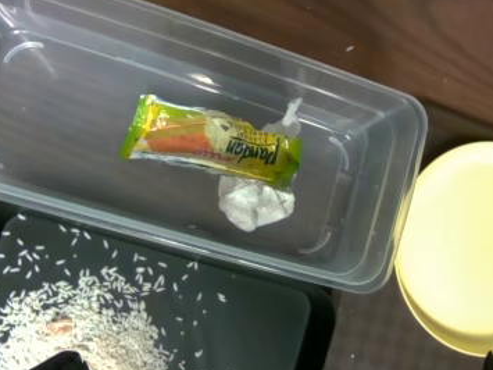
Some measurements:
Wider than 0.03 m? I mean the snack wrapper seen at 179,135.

yes

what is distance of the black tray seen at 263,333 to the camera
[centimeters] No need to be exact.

Roughly 38 cm.

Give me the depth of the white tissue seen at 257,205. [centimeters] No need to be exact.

That's 34 cm.

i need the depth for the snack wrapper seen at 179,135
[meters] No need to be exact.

It's 0.34 m away.

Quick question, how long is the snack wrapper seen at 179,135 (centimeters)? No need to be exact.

around 13 cm

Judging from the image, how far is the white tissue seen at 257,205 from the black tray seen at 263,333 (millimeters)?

Just about 111 mm.

